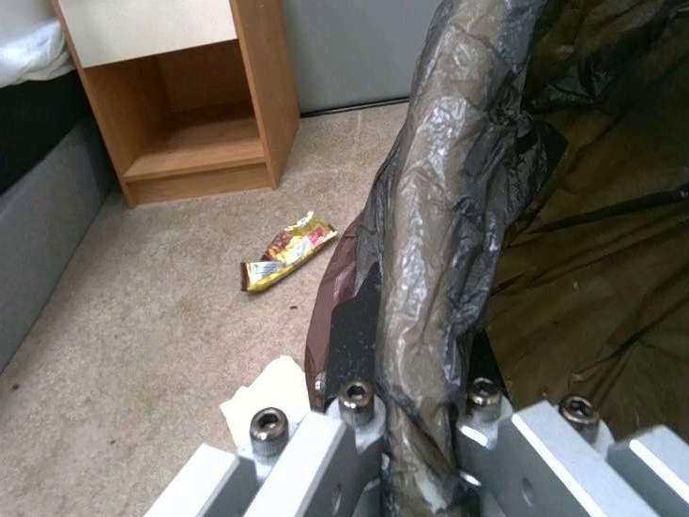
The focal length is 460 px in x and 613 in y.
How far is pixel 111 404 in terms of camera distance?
687 mm

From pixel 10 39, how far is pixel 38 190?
201 millimetres

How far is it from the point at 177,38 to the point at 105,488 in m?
0.601

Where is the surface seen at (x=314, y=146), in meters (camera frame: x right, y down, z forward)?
(-0.068, -0.199, 1.098)

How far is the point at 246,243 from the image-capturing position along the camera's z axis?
2.945ft

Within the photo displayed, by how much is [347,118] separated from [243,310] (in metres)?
0.531

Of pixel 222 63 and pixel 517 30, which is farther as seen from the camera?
pixel 222 63

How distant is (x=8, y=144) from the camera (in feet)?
2.808

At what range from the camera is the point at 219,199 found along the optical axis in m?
1.009

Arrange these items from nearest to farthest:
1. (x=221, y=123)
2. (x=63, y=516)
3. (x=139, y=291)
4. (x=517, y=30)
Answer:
(x=517, y=30) < (x=63, y=516) < (x=139, y=291) < (x=221, y=123)

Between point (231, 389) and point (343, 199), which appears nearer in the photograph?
point (231, 389)

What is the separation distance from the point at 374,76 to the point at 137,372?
0.733m

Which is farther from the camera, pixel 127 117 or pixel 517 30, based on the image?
pixel 127 117

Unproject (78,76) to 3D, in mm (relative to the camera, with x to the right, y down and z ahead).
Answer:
(-590, -304, 1036)

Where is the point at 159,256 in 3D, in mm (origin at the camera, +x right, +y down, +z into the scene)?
(-357, -3, 905)

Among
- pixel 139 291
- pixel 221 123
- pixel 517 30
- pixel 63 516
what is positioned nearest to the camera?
pixel 517 30

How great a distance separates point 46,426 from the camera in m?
0.677

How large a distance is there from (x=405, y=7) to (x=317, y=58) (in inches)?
9.04

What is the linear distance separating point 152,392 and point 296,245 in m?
0.307

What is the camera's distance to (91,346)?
30.34 inches

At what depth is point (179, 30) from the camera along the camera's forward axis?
2.838ft

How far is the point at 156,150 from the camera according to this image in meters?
1.101

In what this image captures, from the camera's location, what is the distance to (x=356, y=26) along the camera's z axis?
1071 mm
